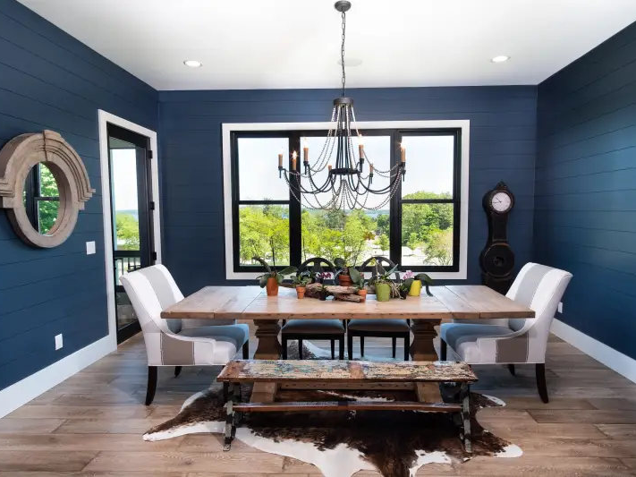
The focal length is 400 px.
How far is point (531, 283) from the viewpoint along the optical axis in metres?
2.75

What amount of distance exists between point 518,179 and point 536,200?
0.32 metres

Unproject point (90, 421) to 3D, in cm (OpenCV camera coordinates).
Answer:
(-138, 112, 246)

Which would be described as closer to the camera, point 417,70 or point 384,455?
point 384,455

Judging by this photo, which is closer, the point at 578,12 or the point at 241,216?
the point at 578,12

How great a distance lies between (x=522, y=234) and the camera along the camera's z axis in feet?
14.8

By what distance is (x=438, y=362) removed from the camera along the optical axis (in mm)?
2306

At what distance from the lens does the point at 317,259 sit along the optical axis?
3.67m

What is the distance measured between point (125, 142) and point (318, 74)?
2.11 meters

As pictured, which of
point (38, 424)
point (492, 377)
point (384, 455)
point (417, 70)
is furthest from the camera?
point (417, 70)

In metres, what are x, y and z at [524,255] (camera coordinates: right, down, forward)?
(2.41, 0.20, 4.52)

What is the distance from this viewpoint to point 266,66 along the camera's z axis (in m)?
3.86

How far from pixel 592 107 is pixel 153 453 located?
4.24m

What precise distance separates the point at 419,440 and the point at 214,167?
3.63m

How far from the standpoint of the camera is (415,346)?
2636mm

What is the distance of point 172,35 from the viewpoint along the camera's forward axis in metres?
3.20

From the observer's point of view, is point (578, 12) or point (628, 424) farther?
point (578, 12)

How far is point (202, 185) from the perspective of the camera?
4.68 metres

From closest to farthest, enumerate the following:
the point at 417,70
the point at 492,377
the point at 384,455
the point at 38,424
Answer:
the point at 384,455 < the point at 38,424 < the point at 492,377 < the point at 417,70

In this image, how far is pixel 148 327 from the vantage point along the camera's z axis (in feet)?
8.47

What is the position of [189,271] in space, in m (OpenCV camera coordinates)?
(-1.53, 0.39, 4.77)

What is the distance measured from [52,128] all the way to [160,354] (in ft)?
6.25

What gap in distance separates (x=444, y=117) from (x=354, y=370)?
131 inches
